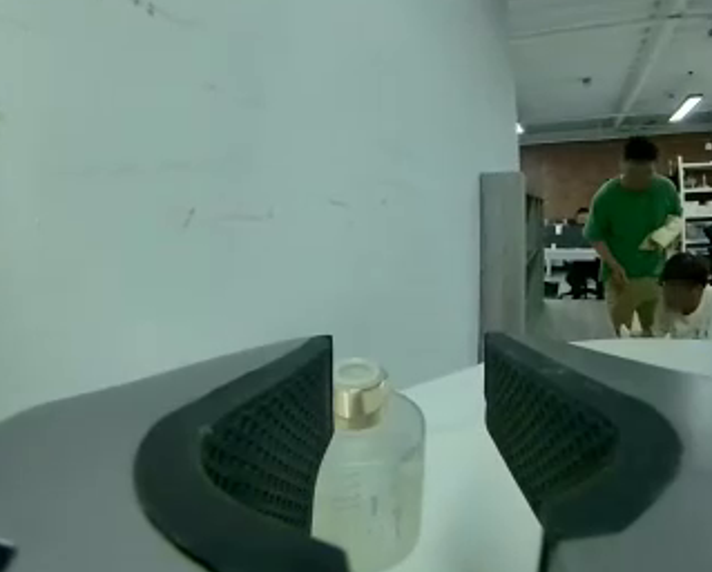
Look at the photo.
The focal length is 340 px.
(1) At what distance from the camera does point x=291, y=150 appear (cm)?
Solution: 33.0 centimeters
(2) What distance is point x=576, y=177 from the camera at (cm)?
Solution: 425.4 centimeters
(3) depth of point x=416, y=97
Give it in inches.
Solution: 21.7 inches
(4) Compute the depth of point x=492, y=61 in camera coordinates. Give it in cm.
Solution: 108.6 centimeters
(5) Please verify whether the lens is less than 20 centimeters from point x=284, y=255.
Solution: no
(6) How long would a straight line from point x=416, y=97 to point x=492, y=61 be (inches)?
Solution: 34.8 inches
